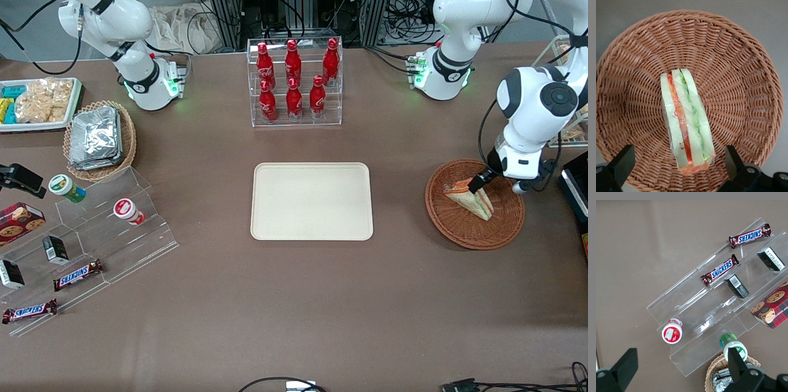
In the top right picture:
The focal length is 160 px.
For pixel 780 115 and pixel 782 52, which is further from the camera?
pixel 782 52

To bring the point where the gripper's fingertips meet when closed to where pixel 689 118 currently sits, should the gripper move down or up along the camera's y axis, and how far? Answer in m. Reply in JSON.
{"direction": "up", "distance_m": 0.027}

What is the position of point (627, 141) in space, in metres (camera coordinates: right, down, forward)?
(-0.111, 0.079, 0.267)

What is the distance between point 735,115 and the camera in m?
0.272

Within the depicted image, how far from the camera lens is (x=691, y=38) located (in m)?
0.256

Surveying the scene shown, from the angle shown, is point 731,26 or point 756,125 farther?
point 756,125

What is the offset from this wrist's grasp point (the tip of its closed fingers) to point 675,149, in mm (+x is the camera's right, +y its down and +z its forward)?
(-7, 6, 11)

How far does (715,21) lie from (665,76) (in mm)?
109

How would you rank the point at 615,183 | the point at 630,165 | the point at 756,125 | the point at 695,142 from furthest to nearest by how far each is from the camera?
1. the point at 756,125
2. the point at 695,142
3. the point at 630,165
4. the point at 615,183

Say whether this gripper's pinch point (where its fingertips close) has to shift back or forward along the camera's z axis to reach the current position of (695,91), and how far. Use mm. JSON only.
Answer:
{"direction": "forward", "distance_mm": 60}

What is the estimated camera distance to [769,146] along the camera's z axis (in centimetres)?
23.5

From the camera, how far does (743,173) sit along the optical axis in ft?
0.333

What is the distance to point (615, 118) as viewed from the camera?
261 mm

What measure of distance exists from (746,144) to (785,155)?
0.324 feet

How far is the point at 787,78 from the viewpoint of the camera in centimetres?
28.6

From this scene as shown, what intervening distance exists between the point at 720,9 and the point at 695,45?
83 millimetres

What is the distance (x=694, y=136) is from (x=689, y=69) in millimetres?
127

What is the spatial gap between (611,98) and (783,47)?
12.33 inches

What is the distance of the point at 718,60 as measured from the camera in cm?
26.6

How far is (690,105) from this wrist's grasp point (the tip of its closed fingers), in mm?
60

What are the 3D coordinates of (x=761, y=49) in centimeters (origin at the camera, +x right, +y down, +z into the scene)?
(10.1, -6.8, 22.4)

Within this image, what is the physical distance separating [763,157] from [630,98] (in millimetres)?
238

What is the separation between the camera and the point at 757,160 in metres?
0.234

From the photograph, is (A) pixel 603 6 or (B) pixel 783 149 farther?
(B) pixel 783 149

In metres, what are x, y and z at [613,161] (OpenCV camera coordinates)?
(-0.060, 0.050, 0.117)

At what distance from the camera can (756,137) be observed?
0.825ft

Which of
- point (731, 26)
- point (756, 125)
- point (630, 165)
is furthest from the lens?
point (756, 125)
